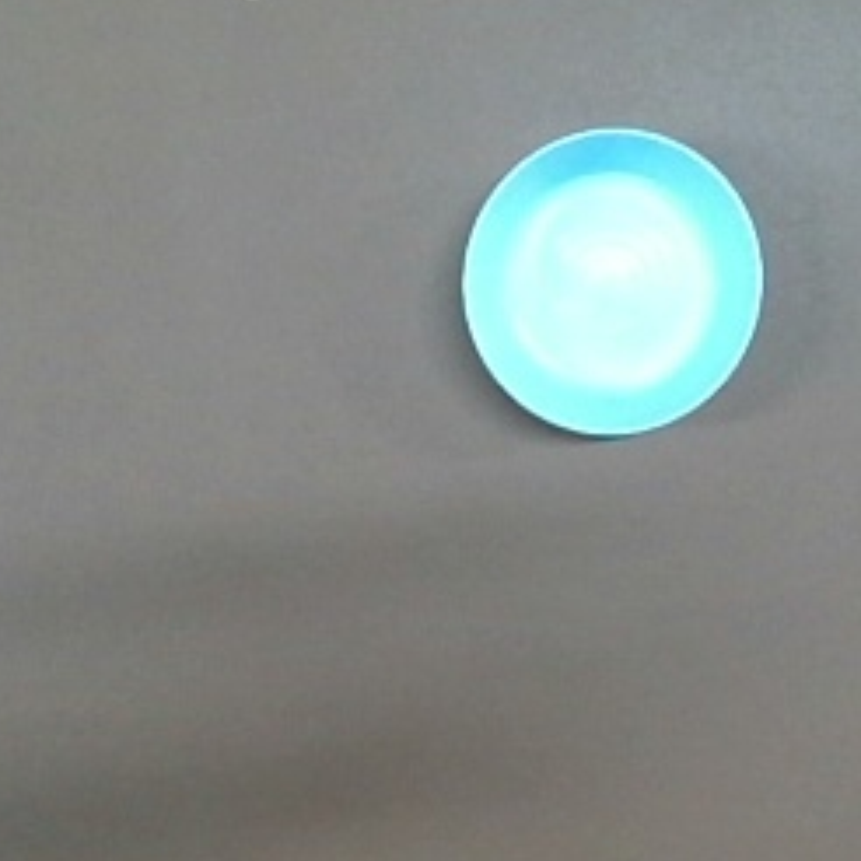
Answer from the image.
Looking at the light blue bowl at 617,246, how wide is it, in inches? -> Looks like 4.9 inches.
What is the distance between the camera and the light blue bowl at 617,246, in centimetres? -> It's 57.3 centimetres away.
